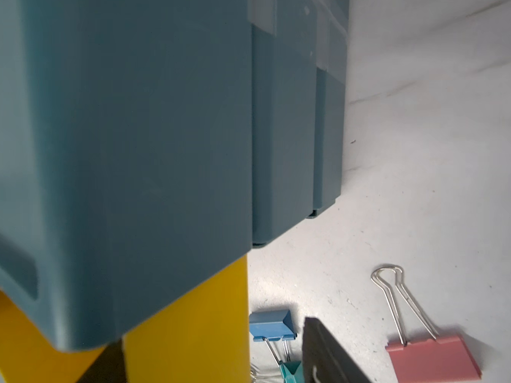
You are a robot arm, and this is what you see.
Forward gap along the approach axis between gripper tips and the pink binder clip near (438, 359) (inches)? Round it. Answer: 2 in
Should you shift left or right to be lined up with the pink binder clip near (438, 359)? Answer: right
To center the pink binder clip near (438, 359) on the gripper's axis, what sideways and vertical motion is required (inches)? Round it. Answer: 6 in to the right, 4 in down
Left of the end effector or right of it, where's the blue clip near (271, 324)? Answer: right
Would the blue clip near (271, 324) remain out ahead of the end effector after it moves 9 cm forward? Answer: yes
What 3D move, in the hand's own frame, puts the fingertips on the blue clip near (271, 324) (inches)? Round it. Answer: 2 in to the right, 6 in down, 4 in forward
